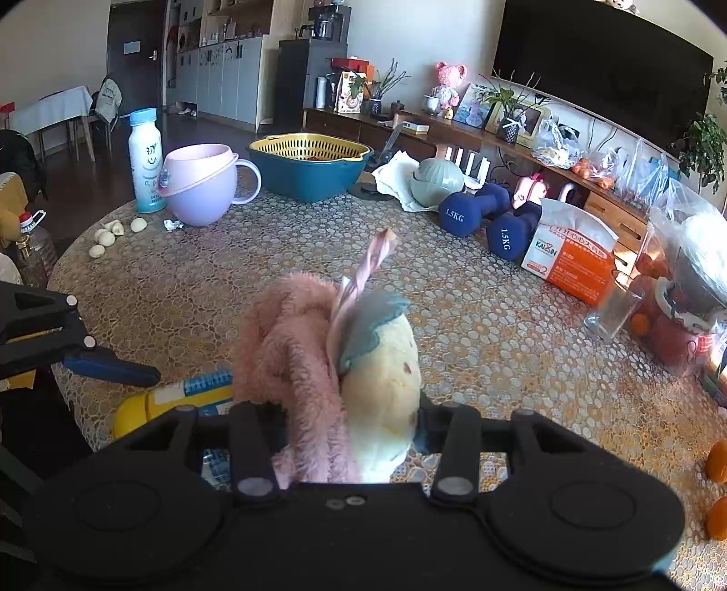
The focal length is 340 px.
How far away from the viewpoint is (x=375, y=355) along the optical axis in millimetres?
106

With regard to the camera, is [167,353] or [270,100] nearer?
[167,353]

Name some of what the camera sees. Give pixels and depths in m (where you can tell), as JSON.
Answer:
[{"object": "milk bottle", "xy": [146, 159], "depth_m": 0.372}, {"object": "glass", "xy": [614, 309]}, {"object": "orange box", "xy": [573, 259], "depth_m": 0.376}, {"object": "pink cup", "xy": [200, 187], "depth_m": 0.350}]

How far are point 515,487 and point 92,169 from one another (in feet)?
10.59

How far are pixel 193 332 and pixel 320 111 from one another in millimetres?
2348

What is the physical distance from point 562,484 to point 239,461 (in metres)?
0.07

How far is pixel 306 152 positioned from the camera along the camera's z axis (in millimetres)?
564

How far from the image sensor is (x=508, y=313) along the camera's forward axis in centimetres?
35.2

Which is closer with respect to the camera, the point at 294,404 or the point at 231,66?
the point at 294,404

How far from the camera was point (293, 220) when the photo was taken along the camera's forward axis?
0.44 metres

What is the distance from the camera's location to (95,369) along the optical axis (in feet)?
0.45

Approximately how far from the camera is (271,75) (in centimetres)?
241.4

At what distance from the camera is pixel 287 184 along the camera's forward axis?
0.46 metres

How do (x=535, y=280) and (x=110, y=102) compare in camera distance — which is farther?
(x=110, y=102)

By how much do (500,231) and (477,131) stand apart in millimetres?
1535

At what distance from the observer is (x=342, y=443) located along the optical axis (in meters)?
0.10

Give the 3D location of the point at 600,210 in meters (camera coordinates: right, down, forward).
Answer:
(1.090, -0.447, 1.182)

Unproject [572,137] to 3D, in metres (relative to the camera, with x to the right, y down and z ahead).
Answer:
(1.049, -0.845, 1.245)
